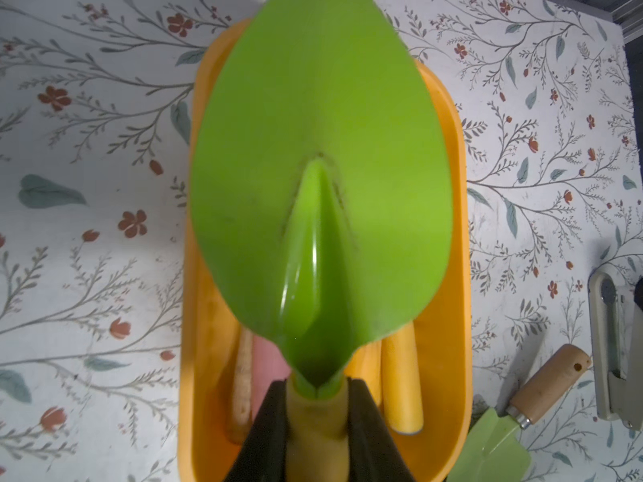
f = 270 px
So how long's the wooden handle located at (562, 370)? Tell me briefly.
The longest measurement of the wooden handle located at (562, 370) is around 3.1 in.

